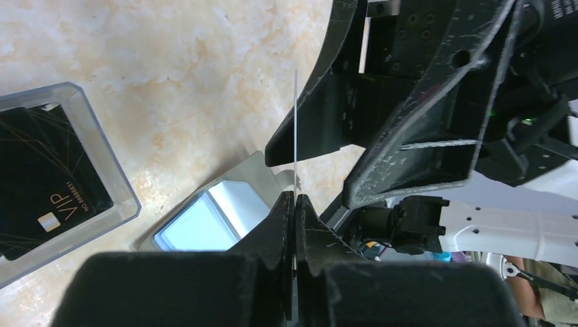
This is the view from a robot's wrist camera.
The thin dark credit card at column 45, row 201 sideways from the fingers: how far in centimeters? Round it. Tell me briefly.
17 cm left, more or less.
